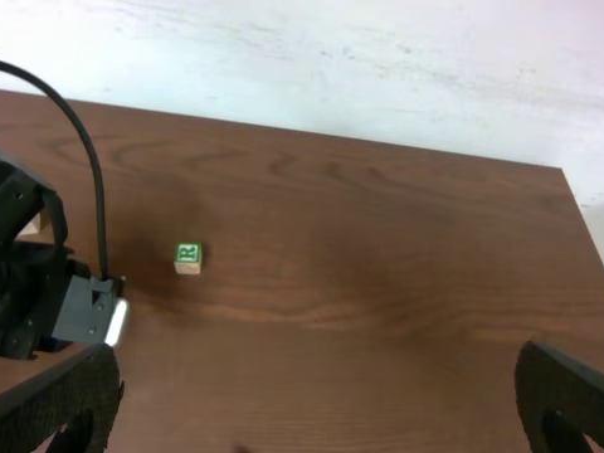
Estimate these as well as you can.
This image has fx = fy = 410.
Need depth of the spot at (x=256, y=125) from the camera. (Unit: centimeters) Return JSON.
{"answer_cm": 70.6}

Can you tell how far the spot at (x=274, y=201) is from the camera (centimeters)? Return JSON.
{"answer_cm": 62.1}

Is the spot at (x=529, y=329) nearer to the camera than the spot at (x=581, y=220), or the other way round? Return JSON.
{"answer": "spot at (x=529, y=329)"}

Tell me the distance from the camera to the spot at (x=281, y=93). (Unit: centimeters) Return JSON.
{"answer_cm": 67.8}

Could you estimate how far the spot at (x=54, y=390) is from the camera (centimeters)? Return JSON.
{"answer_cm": 7.4}

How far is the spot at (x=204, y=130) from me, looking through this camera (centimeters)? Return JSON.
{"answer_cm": 67.9}

